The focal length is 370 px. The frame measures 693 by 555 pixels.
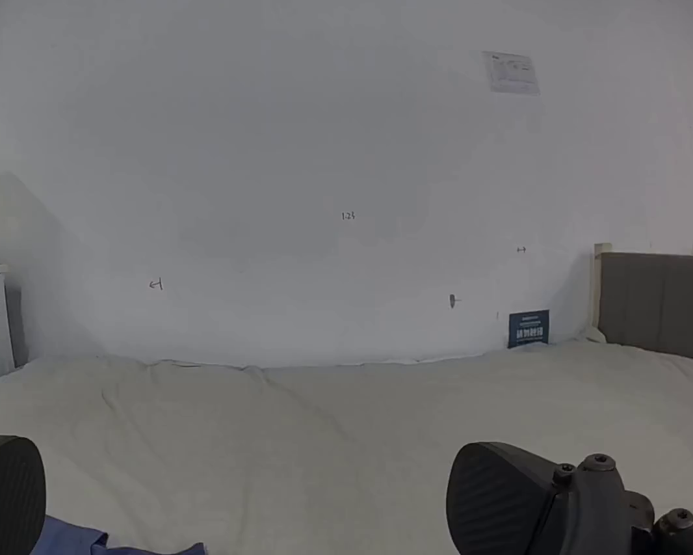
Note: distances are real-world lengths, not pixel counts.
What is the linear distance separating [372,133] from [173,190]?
2.227ft

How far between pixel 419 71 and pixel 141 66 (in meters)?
0.987

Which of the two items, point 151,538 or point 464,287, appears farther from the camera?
point 464,287

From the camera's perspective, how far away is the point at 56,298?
107.1 cm

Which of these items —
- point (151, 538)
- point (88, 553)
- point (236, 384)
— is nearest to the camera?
point (88, 553)

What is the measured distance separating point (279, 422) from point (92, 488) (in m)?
0.389

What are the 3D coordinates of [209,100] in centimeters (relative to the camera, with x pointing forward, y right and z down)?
(107.9, -43.1, -59.4)

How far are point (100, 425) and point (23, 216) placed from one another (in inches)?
40.00

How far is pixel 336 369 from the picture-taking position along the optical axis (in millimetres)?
1059

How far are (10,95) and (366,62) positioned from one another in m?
1.471

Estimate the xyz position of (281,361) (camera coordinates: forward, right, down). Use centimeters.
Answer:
(117.0, -20.2, 27.3)

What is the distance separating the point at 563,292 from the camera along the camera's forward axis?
4.156 feet

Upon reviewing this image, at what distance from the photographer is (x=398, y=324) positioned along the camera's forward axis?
1202 mm

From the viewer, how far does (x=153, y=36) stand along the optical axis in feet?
3.372

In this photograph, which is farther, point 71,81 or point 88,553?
point 71,81

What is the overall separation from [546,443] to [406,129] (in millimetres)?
972

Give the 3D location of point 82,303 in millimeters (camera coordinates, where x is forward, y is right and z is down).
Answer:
(1085, -927, 105)

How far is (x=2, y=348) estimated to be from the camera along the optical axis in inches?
35.22

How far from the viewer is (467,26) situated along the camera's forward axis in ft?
3.789

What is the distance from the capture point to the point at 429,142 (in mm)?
1170

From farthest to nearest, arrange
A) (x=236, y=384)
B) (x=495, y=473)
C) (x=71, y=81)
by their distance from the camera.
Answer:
(x=71, y=81), (x=236, y=384), (x=495, y=473)

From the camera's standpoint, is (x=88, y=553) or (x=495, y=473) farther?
(x=88, y=553)

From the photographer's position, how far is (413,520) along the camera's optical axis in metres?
0.437
